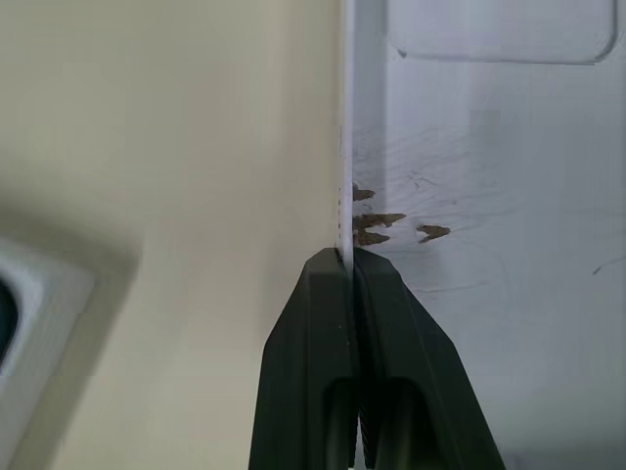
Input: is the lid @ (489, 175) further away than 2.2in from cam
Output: yes
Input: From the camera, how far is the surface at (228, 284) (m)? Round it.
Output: Roughly 0.11m.
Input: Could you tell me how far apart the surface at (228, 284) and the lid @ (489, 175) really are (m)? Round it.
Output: Approximately 0.08m.
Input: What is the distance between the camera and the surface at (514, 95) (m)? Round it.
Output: Depth: 0.11m.
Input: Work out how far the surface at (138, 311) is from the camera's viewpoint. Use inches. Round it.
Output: 4in.
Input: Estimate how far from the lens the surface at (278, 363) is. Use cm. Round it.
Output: Around 6cm.
